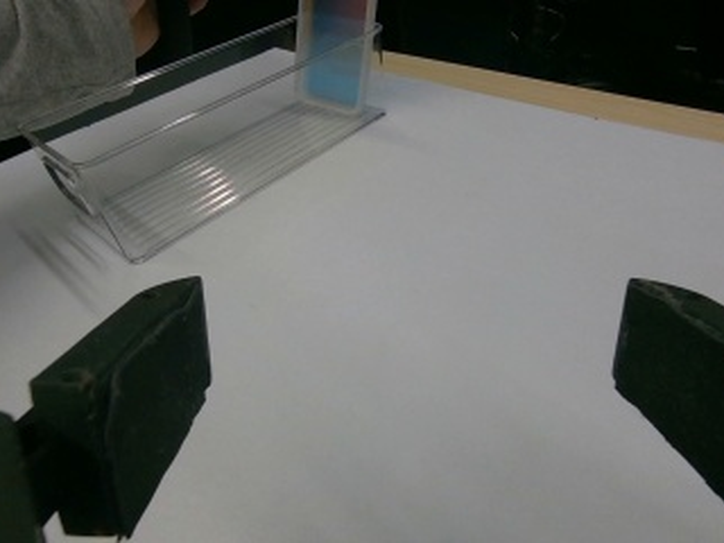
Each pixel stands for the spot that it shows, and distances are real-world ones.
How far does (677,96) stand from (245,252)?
5.753 feet

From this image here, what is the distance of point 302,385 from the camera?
0.23 meters

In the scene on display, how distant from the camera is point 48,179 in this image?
414 mm

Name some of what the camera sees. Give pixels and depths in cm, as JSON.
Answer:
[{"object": "case", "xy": [338, 50], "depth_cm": 37.4}]

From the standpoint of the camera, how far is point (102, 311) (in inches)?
11.21

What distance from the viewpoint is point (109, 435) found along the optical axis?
61 millimetres

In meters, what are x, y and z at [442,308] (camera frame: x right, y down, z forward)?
(0.042, 0.019, 0.254)

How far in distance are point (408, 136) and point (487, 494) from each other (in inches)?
11.30

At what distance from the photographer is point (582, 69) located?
170.7 centimetres

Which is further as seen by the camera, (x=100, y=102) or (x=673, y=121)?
(x=673, y=121)

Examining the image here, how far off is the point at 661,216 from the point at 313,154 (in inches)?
9.74

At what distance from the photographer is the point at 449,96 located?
1.462ft

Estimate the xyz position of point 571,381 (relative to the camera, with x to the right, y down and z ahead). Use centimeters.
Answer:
(9.2, 4.8, 21.4)

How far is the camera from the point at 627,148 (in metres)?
0.35

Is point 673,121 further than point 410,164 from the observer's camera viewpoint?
Yes

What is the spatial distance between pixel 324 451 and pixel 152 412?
0.471ft

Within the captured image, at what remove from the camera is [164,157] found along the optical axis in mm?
412

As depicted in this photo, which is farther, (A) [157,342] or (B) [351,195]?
(B) [351,195]
